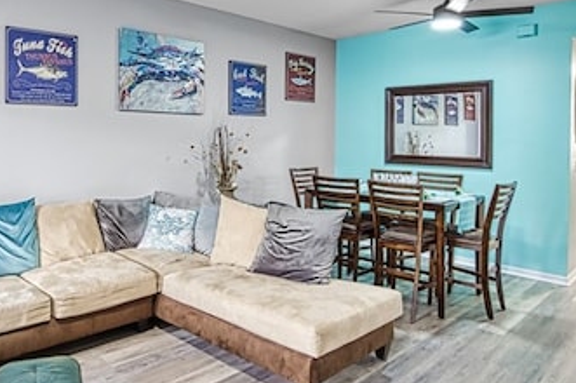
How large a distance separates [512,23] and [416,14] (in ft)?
3.20

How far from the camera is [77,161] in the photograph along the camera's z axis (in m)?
3.97

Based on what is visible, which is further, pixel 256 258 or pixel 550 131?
pixel 550 131

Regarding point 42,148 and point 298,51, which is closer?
point 42,148

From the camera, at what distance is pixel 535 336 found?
3.85 m

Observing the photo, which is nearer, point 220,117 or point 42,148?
point 42,148

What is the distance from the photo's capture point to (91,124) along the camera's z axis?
159 inches

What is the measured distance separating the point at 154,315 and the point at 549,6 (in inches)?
184

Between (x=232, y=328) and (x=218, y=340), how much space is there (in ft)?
0.56

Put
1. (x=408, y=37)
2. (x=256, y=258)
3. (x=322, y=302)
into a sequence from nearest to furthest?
1. (x=322, y=302)
2. (x=256, y=258)
3. (x=408, y=37)

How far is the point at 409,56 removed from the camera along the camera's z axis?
236 inches

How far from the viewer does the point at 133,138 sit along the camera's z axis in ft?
14.4

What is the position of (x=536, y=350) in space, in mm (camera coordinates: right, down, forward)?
(1622, 1049, 3610)

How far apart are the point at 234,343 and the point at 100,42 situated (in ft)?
9.19

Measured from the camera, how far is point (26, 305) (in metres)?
2.76

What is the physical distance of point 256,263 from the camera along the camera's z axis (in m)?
3.39

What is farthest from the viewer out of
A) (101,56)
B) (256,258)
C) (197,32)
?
(197,32)

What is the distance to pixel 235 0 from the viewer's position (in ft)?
15.5

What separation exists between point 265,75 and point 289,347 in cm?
374

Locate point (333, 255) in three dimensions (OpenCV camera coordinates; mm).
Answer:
(269, 404, 3269)

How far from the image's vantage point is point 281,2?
4.85 m

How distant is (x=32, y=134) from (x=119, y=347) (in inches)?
71.2

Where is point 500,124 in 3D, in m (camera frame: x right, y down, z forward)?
(2.17, -0.72, 5.43)
